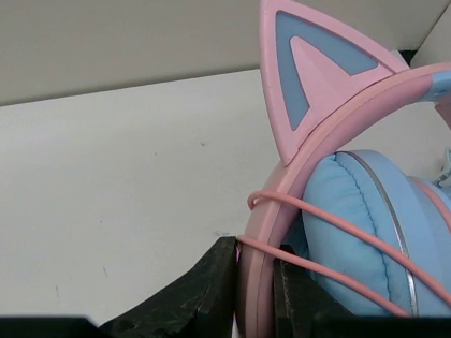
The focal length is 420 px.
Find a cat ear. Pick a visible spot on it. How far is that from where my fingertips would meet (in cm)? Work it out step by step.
Where the fingertips would meet: at (254, 249), depth ≈ 14.9 cm
Cat ear: at (318, 61), depth ≈ 13.0 cm
Ahead = object depth − fingertip depth = 13.0 − 14.9 = -1.9 cm
Right of the fingertips ≈ 2.0 cm
Down from the fingertips ≈ -6.0 cm
Straight-line distance = √(ahead² + right² + down²) = √((-1.9)² + 2.0² + (-6.0)²) = 6.6 cm
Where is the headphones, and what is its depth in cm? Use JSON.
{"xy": [394, 244], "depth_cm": 10.9}
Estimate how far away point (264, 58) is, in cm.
12.6
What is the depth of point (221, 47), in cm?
75.0
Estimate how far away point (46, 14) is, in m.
0.562
